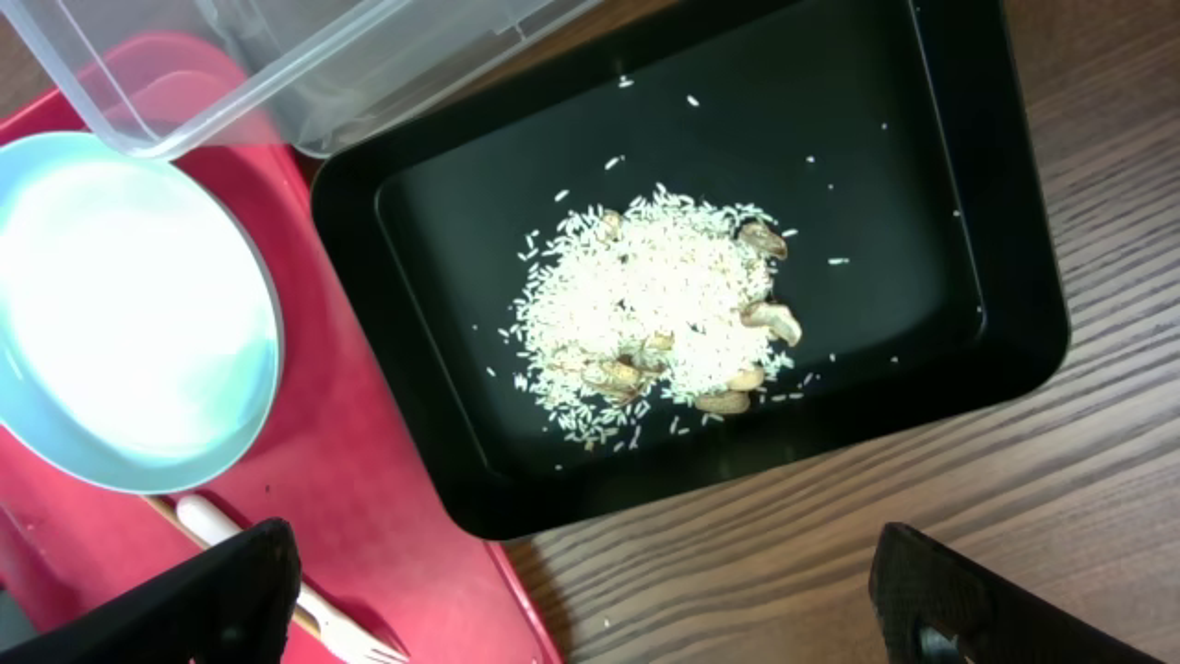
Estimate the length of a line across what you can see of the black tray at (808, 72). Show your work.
Real span: about 27.2 cm
Opposite edges: (369, 338), (1029, 147)
Span in the image = sqrt((1029 - 369)^2 + (338 - 147)^2) = 687 px
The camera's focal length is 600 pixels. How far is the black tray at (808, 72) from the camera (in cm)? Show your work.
Distance from the camera = focal length * real span / span in the image = 600 * 27.2 / 687 = 23.8 cm
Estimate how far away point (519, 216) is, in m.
0.277
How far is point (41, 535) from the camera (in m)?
0.359
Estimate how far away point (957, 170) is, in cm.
24.9
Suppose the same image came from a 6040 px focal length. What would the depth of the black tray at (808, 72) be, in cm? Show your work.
Distance from the camera = focal length * real span / span in the image = 6040 * 27.2 / 687 = 239.1 cm
